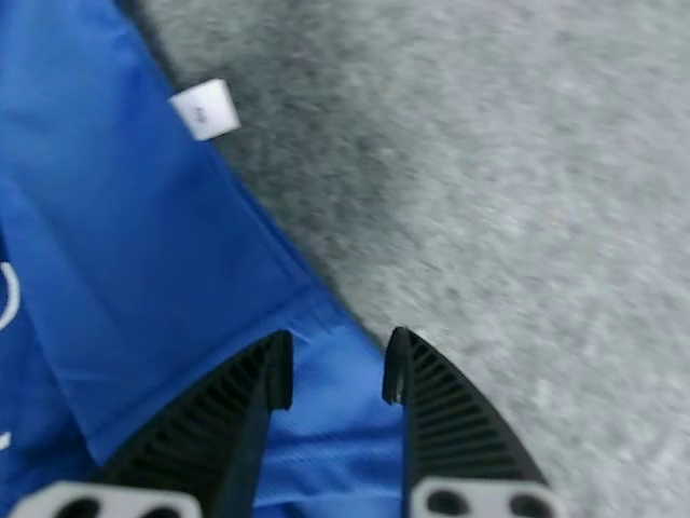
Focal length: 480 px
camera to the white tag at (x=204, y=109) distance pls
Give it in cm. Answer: 16.0 cm
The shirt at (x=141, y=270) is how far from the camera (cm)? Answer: 15.4 cm
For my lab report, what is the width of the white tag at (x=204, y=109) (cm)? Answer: 1.7 cm
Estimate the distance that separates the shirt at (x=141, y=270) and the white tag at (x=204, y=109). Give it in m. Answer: 0.056 m
